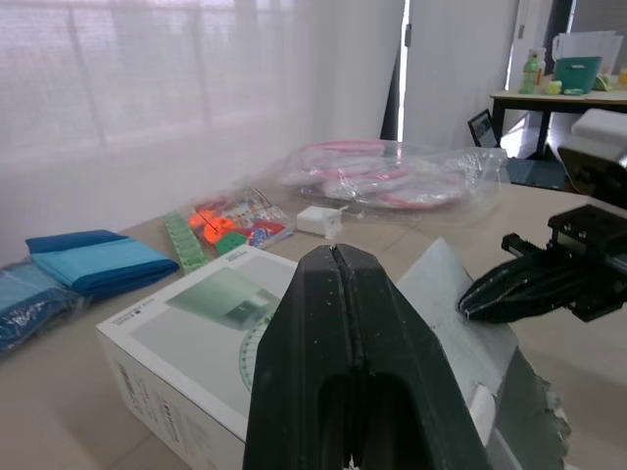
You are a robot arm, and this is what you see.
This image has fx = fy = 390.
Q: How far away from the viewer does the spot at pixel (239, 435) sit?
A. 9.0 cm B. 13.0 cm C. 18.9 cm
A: C
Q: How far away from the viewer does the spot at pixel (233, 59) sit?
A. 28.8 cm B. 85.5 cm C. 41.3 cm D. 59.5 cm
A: B
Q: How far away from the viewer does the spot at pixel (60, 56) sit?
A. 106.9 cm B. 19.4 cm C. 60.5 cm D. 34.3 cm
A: C
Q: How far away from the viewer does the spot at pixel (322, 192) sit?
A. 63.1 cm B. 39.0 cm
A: A
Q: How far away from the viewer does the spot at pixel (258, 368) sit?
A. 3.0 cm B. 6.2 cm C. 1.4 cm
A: B
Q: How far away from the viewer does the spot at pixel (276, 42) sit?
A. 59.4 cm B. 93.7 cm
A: B
